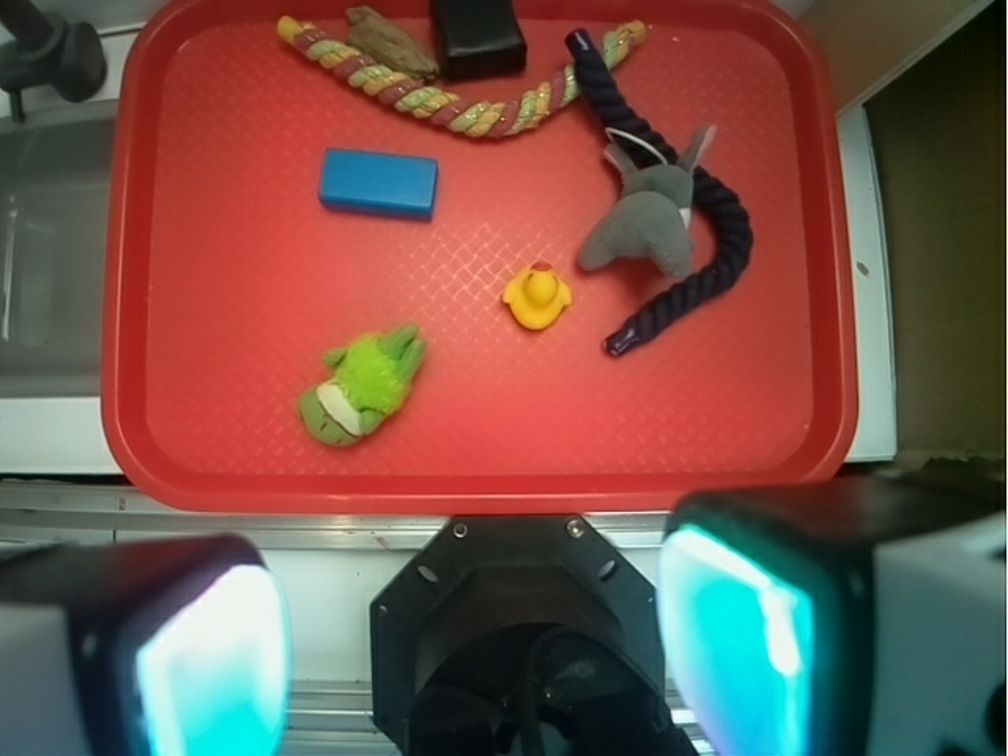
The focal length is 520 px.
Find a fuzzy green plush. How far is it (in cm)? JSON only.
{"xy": [364, 389], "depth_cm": 24.8}
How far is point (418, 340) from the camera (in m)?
0.259
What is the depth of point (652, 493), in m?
0.269
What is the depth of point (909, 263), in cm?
28.4
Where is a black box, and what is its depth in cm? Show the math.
Position in the image: (476, 38)
Opposite edges: (433, 40), (525, 40)
Apparent size = 525 - 433 = 92 px
True size ≈ 5.0 cm
Distance = focal length * true size / apparent size = 520 * 5.0 / 92 = 28.3 cm
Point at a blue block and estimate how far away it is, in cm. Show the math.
Position in the image: (380, 185)
Opposite edges: (322, 177), (435, 190)
Apparent size = sqrt((435 - 322)^2 + (190 - 177)^2) = 114 px
True size ≈ 6.0 cm
Distance = focal length * true size / apparent size = 520 * 6.0 / 114 = 27.4 cm
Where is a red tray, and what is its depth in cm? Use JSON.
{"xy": [222, 443], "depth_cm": 27.4}
